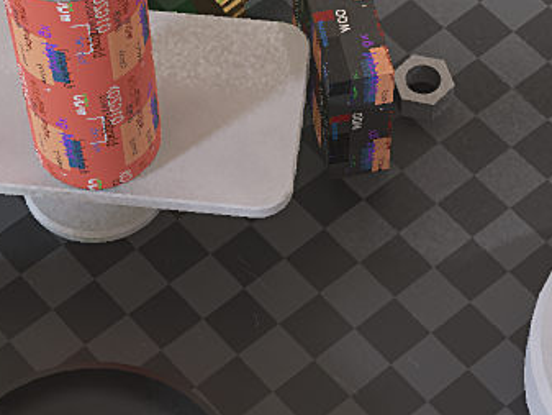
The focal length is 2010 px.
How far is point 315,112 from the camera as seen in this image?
91.3 cm

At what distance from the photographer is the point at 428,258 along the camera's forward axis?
2.918 ft

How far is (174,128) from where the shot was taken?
0.85 meters

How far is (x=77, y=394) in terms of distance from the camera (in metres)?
0.83
